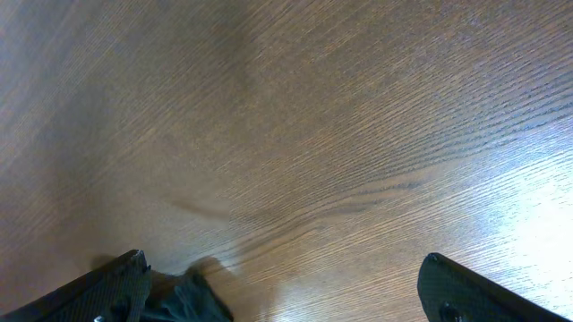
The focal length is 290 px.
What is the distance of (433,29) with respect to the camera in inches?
8.59

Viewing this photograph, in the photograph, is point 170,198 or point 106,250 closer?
point 170,198

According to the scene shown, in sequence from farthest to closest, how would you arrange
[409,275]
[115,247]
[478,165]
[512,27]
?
1. [115,247]
2. [409,275]
3. [478,165]
4. [512,27]

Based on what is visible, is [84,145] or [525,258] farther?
[84,145]

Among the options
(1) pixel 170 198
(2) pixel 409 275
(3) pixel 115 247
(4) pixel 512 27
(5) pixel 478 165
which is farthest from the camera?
(3) pixel 115 247

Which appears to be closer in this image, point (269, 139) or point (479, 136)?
point (479, 136)

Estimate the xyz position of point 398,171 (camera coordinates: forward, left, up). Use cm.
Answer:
(25.2, -10.0, -1.0)

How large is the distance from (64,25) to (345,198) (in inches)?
14.37

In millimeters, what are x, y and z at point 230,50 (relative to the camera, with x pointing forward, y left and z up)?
(273, 50, 103)

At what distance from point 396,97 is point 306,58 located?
83 mm

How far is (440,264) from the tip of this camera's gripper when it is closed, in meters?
0.047

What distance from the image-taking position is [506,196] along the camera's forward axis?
0.230 m

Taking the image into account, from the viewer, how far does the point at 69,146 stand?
373 mm

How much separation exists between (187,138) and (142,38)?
112mm

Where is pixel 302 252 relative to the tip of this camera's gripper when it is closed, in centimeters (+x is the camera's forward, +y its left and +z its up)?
(20.8, -1.9, -6.2)

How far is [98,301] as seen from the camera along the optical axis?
0.070 metres

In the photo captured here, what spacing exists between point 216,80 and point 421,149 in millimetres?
199

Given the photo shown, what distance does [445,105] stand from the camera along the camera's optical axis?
228 mm

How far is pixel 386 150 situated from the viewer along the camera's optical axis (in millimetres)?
251

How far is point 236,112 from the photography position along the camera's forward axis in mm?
287

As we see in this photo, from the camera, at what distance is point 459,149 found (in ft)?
0.763

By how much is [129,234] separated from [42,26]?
27.0 cm

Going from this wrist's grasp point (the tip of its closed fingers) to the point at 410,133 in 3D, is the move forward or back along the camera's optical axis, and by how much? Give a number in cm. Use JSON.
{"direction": "forward", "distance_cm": 14.6}

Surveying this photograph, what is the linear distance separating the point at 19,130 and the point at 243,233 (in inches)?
13.86

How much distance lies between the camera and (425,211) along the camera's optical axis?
0.829 feet

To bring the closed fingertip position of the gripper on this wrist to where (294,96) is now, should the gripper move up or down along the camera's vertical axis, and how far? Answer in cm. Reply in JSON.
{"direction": "up", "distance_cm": 9.3}

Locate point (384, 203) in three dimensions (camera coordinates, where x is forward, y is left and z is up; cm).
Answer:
(26.3, -9.1, -4.0)
